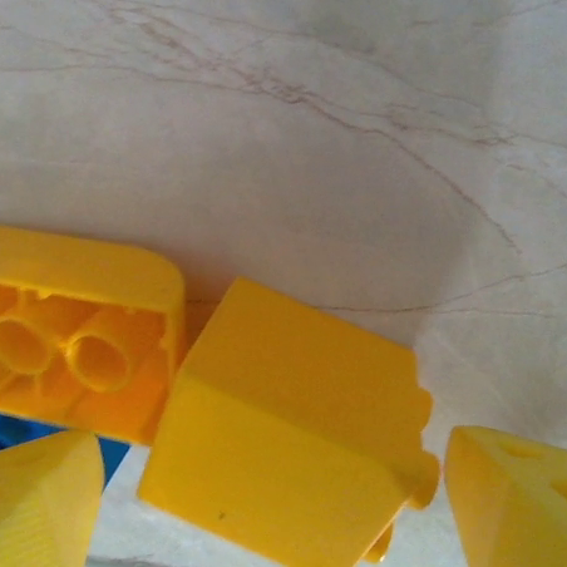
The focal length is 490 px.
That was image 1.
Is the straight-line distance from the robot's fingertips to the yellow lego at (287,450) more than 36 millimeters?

No

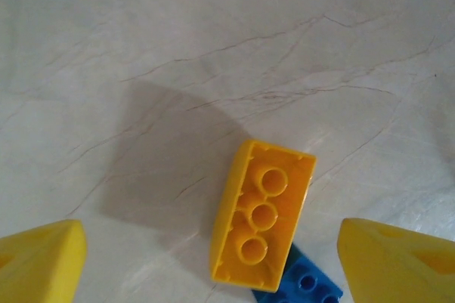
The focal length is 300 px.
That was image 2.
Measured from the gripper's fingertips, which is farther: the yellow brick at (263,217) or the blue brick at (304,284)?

The blue brick

